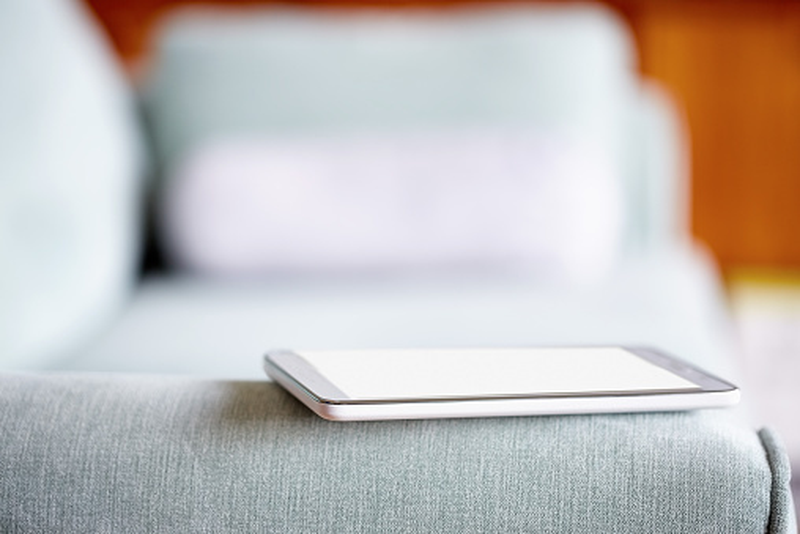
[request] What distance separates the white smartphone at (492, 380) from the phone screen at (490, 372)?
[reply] Approximately 0.4 inches
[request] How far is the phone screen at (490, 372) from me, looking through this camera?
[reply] Approximately 19.4 inches
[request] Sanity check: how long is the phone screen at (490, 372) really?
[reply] Approximately 5.1 inches
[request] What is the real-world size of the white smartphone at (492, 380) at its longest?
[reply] Approximately 5.8 inches
